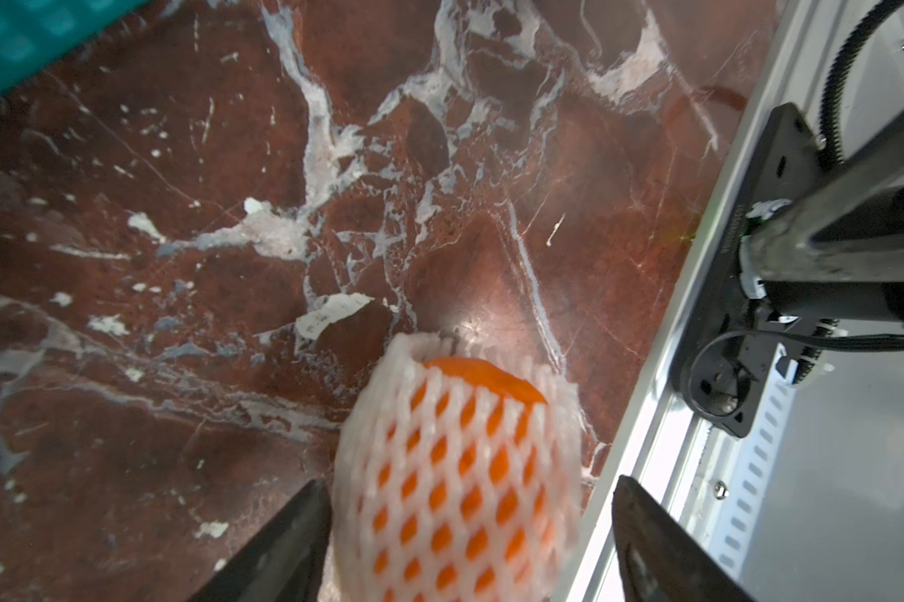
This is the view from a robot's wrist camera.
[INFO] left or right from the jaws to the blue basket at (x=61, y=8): left
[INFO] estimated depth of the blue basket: 96 millimeters
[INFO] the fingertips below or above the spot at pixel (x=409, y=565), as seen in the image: above
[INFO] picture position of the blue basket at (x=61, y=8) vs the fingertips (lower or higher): higher
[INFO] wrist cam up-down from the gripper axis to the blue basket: up by 107 millimeters
